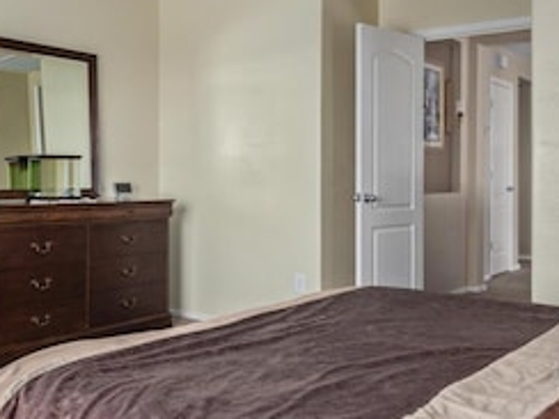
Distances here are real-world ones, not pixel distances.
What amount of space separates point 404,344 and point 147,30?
3.95m

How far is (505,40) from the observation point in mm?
7421

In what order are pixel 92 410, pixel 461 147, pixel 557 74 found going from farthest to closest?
1. pixel 461 147
2. pixel 557 74
3. pixel 92 410

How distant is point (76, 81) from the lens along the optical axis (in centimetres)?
468

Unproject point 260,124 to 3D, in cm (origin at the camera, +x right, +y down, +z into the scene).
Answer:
(-14, -56, 493)

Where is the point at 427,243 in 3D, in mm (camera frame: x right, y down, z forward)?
(1185, 273, 6416)

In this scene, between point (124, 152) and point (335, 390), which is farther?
point (124, 152)

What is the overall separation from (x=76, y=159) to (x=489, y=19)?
9.15 feet

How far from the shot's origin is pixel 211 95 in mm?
5137

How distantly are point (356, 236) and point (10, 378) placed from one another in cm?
354

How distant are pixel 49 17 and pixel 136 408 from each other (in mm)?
3743

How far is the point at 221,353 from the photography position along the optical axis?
172cm

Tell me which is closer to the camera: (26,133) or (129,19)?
(26,133)

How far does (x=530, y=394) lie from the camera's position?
4.90ft

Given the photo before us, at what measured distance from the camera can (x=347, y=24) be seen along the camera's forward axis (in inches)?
196

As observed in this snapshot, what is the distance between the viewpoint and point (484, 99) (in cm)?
748

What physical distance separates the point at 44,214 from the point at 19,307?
1.68 feet

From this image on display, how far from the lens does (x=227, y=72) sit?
16.6ft

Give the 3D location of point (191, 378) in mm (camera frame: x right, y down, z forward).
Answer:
(-178, 330, 1478)

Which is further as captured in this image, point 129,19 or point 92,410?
point 129,19

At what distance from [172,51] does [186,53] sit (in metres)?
0.14

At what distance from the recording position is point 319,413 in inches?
52.5

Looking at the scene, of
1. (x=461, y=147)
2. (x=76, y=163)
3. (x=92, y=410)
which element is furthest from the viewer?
(x=461, y=147)
